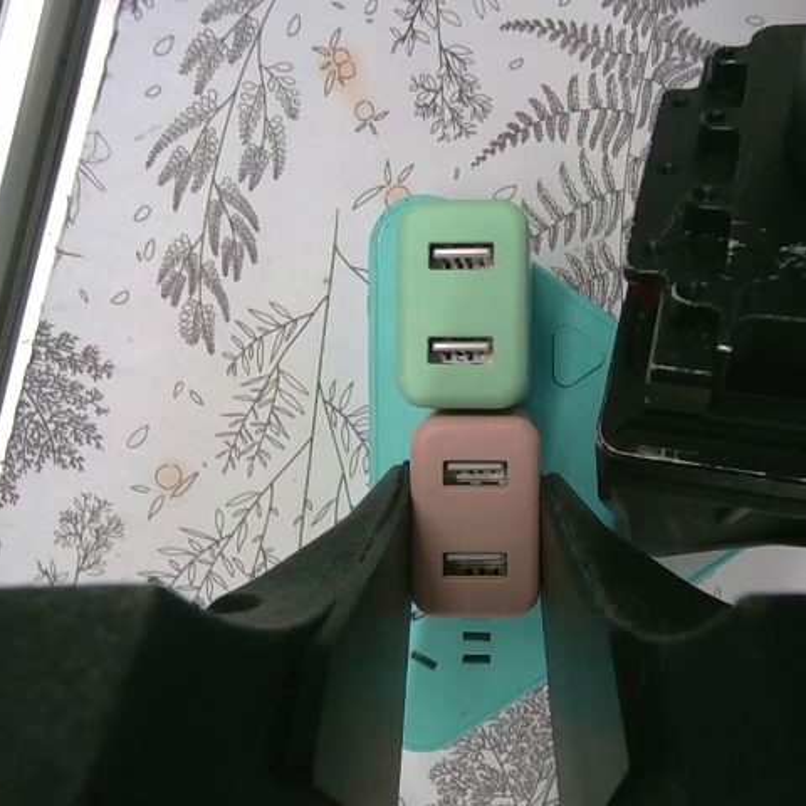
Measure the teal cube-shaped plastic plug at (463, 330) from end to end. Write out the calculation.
Actual span ≈ 4.0 cm
Edge pixels: (463, 200), (463, 408)
Span in the image = 408 - 200 = 208 px
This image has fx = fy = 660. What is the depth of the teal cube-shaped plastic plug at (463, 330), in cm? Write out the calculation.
Distance from the camera = focal length · actual span / span in the image = 660 · 4.0 / 208 = 12.7 cm
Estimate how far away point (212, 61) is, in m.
0.189
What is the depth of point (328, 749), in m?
0.065
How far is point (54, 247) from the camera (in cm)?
18.6
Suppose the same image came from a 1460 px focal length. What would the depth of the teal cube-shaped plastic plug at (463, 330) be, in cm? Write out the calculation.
Distance from the camera = focal length · actual span / span in the image = 1460 · 4.0 / 208 = 28.1 cm
